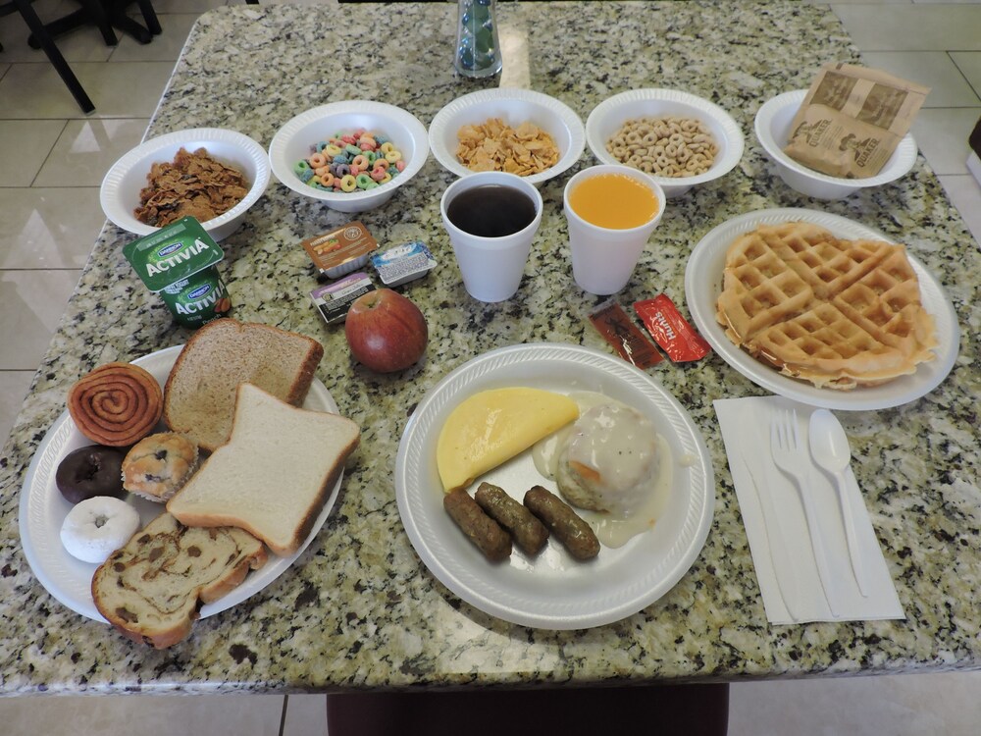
Quick one: depth of the white bread slice at pixel x=269, y=472? Tell me briefly. Somewhere near 48.4 centimeters.
Checking: how far is the plastic spoon from my camera right now? Answer in a sentence. Its depth is about 50.2 centimeters.
Compare the breakfast plate of food at pixel x=57, y=508 with the waffle at pixel x=824, y=306: which one is closer to the camera? Answer in a sentence. The breakfast plate of food is closest.
Guess how far the plastic fork is from the lens. Answer in a sentence. The camera is 50.0 centimeters from the plastic fork.
Tell which is farther away: the spot at x=29, y=517 or the spot at x=468, y=315. Tell me briefly. The spot at x=468, y=315, I'd say.
